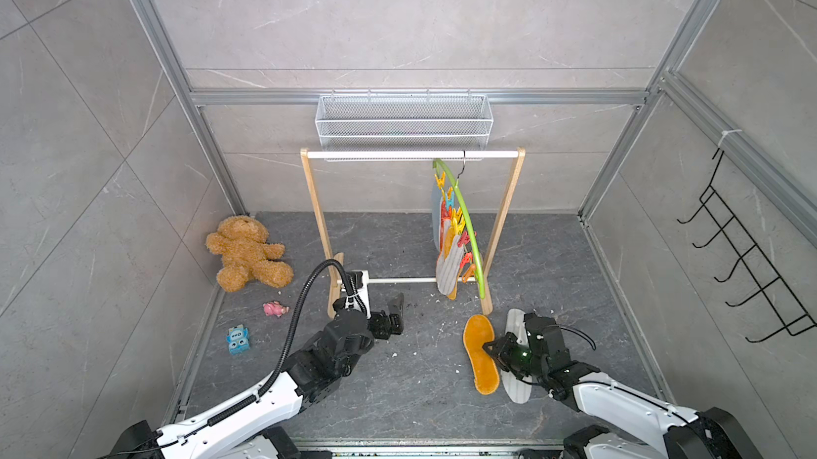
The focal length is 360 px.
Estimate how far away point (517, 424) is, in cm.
81.6
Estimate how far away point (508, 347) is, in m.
0.792
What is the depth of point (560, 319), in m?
0.983
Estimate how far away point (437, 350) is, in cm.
92.6
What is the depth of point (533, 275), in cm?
107.7
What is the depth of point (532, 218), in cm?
122.9
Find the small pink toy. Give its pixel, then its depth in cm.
(273, 308), 96.5 cm
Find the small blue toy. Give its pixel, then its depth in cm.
(238, 336), 92.8 cm
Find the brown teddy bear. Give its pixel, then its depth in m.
(252, 257), 1.025 m
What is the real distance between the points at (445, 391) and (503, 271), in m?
0.405
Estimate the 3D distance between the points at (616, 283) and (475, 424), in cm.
65.5
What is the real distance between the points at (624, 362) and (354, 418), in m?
0.683
